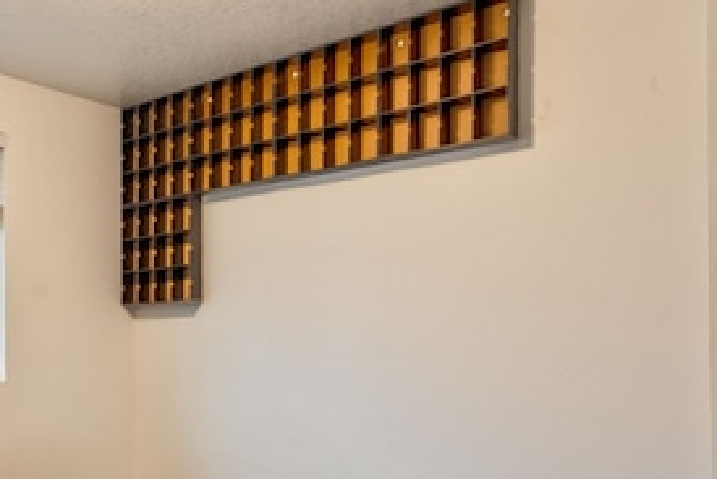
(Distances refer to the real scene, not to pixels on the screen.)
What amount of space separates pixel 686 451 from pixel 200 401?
6.85ft

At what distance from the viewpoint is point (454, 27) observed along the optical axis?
3150mm

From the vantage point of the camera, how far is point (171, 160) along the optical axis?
12.7 feet

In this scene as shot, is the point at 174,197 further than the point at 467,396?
Yes

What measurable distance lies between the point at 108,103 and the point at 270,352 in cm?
158

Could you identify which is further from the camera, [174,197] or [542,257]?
[174,197]

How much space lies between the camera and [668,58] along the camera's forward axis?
283 centimetres

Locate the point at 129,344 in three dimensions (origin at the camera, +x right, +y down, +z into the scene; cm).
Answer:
(-121, 55, 401)

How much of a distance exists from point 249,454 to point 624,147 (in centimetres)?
197

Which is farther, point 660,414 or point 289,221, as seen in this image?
point 289,221

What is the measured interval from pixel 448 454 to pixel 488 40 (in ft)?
4.93

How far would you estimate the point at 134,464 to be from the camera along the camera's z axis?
394 centimetres

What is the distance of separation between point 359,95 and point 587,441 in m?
1.57

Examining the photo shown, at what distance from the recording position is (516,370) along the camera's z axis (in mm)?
2968

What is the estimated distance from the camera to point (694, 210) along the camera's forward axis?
8.92 ft

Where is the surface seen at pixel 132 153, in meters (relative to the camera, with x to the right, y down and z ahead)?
(-1.18, -0.45, 4.04)

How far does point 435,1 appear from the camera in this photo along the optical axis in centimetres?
309

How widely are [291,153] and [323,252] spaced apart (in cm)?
46

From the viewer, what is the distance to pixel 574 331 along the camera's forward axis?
9.46ft

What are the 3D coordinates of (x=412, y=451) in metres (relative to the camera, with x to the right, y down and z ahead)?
(0.20, 0.84, 3.14)

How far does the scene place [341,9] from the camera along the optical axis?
3.10 meters
